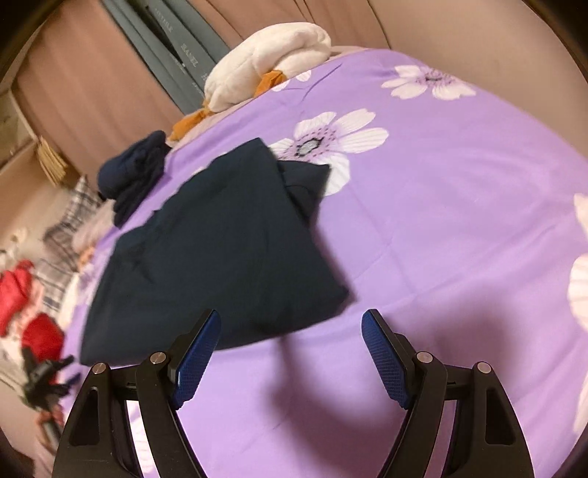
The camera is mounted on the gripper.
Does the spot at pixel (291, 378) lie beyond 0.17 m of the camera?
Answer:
No.
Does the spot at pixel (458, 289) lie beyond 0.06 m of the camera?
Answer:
Yes.
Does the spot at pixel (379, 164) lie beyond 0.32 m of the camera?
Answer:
No.
